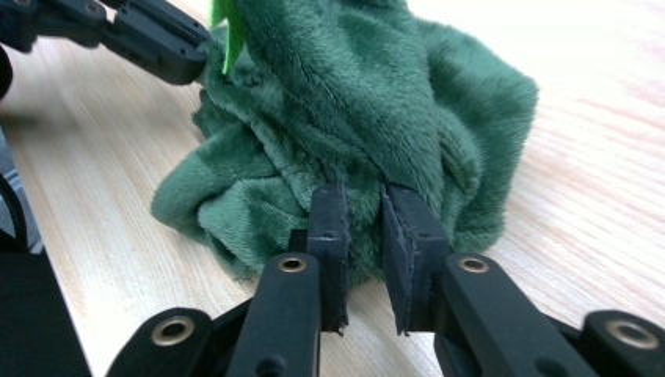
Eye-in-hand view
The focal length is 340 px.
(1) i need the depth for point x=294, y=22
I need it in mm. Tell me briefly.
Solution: Estimated at 112 millimeters.
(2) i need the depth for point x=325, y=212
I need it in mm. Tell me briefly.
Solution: Estimated at 85 millimeters.
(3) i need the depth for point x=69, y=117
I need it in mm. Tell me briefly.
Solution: Estimated at 229 millimeters.
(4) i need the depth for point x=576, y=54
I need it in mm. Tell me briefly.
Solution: Estimated at 181 millimeters.
